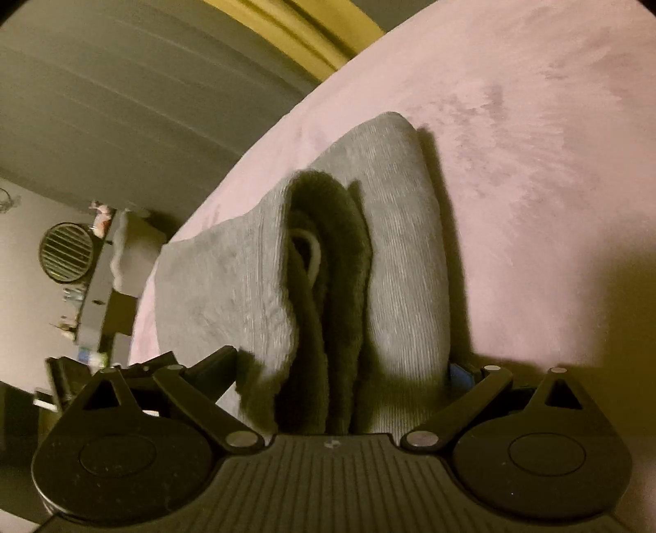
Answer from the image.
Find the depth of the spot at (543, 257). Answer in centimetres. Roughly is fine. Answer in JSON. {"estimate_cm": 11}
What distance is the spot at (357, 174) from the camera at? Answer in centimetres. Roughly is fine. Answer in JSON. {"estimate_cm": 17}
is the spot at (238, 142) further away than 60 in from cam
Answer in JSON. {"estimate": false}
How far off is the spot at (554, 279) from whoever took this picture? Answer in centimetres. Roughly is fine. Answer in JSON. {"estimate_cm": 10}
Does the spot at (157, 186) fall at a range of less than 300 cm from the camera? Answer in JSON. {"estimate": true}
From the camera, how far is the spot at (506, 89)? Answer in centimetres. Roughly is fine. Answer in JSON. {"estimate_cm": 14}
